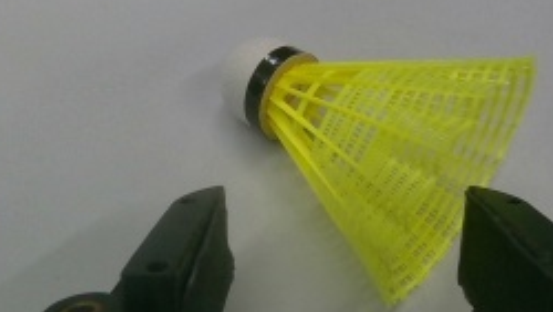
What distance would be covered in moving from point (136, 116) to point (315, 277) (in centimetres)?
7.2

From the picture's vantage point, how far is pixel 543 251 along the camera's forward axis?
0.069m

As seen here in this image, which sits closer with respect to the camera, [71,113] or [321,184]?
[321,184]

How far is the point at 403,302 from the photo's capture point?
0.127 metres

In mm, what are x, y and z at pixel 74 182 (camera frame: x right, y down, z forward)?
(-54, 7, 130)

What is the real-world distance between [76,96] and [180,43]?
0.040m

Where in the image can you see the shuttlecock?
[394,167]

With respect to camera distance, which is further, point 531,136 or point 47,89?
point 531,136

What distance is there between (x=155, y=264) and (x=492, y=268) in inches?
2.25

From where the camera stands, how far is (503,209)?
0.084 meters

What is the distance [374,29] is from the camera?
19.5cm

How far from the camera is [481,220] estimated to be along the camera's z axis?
86 millimetres

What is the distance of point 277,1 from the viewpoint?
0.635ft

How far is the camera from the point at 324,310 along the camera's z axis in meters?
0.122

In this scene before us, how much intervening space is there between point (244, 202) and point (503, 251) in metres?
0.075

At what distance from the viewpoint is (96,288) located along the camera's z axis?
0.115m

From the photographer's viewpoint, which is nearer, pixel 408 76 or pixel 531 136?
pixel 408 76

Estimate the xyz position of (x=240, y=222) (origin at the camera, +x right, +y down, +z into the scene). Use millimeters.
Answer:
(-10, 18, 132)
